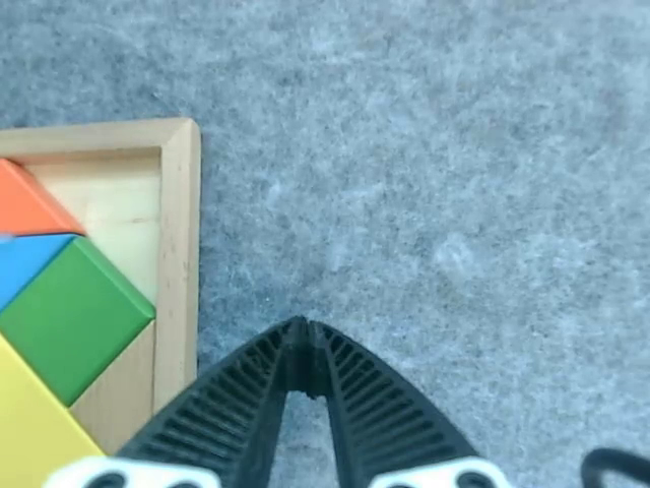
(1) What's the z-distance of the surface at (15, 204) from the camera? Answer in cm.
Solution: 14.0 centimetres.
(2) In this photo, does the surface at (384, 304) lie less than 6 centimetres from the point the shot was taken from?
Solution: No.
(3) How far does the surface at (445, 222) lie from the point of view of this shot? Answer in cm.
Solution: 13.9 centimetres.
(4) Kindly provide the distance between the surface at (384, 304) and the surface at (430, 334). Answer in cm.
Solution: 1.6 centimetres.
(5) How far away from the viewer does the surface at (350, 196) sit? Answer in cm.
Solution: 14.2 centimetres.
